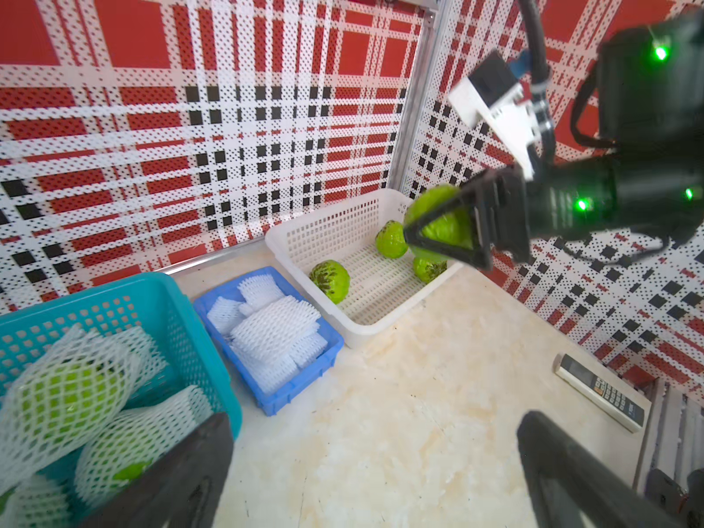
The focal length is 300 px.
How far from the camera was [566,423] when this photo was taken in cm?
44.9

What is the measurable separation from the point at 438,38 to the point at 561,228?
649mm

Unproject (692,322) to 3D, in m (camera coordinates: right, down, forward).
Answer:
(0.597, 0.096, 0.471)

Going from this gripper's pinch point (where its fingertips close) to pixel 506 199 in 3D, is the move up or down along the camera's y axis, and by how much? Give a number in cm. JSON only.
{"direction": "up", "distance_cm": 9.2}

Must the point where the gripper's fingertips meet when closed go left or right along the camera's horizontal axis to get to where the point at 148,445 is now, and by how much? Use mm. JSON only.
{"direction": "left", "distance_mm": 200}

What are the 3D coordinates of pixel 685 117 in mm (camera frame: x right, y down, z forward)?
(195, -80, 157)

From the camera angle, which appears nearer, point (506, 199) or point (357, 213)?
point (506, 199)

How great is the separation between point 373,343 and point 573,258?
454mm

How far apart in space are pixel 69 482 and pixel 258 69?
55.6cm

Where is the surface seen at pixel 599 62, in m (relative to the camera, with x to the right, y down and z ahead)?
(0.168, -0.128, 0.187)

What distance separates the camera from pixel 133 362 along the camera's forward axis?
33.9 centimetres

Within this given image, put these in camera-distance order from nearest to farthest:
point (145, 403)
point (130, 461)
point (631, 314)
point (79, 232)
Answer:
point (130, 461) → point (145, 403) → point (79, 232) → point (631, 314)

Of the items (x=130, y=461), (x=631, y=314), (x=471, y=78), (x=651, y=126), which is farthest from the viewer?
(x=631, y=314)

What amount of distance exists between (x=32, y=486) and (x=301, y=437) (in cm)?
24.0

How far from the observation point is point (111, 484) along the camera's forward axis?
292 millimetres

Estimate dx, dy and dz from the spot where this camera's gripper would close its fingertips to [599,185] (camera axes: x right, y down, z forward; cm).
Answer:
(16.6, -10.1, 9.9)

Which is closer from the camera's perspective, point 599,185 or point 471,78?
point 599,185

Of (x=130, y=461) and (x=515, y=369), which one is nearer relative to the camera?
(x=130, y=461)

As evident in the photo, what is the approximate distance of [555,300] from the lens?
25.27 inches

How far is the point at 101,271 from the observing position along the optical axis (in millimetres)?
543

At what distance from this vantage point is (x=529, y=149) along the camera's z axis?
0.724 feet

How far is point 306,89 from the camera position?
0.580 metres

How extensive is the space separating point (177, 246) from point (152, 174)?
0.146m

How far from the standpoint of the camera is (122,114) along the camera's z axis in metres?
0.435

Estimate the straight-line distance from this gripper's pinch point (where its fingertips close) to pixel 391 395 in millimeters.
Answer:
385

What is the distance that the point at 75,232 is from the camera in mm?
485

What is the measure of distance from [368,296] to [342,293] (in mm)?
86
